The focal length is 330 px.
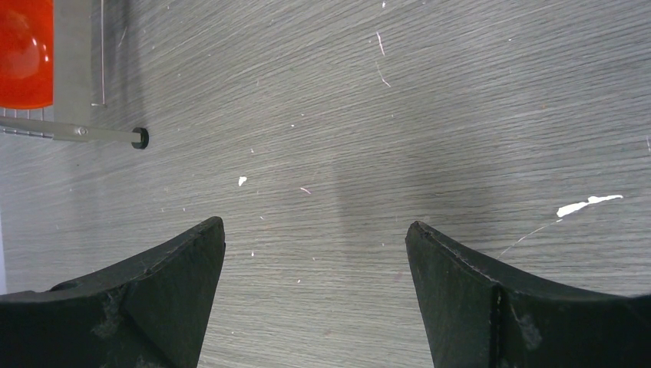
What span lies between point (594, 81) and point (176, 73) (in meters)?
0.324

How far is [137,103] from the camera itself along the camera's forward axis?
0.356m

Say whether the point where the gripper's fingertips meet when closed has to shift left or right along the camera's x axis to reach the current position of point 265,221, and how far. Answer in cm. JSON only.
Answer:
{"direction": "left", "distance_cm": 4.3}

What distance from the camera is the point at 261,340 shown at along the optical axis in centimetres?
27.7

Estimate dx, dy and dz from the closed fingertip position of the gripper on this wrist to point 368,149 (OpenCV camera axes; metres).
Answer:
(0.035, -0.044, 0.073)

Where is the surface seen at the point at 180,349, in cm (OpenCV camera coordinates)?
(-4.4, 5.1, 10.3)

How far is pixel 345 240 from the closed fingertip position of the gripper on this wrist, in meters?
0.089

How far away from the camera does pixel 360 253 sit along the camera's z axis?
228 mm

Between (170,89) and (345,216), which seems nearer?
(345,216)

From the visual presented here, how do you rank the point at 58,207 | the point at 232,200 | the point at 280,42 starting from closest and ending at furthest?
the point at 280,42 → the point at 232,200 → the point at 58,207

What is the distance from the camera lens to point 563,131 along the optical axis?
0.168m

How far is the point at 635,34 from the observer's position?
0.153 meters

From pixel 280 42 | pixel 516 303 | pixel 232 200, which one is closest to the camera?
pixel 516 303

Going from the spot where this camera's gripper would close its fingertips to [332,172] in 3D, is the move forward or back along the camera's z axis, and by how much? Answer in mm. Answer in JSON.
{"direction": "forward", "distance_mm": 88}

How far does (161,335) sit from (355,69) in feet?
0.634

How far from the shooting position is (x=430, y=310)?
0.119 metres

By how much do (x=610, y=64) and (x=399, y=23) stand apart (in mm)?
112

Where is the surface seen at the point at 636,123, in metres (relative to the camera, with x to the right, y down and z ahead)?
(0.147, -0.030, 0.153)

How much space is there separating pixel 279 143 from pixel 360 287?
0.406ft

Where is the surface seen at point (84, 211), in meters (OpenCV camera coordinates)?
(-0.309, 0.030, 0.427)

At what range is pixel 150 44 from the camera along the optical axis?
13.46 inches

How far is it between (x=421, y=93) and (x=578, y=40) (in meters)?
0.079

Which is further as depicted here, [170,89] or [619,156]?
[170,89]

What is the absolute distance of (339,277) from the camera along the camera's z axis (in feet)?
0.778

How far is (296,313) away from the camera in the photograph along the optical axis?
257 mm

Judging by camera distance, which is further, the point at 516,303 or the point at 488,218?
the point at 488,218

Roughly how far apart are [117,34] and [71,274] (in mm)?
325
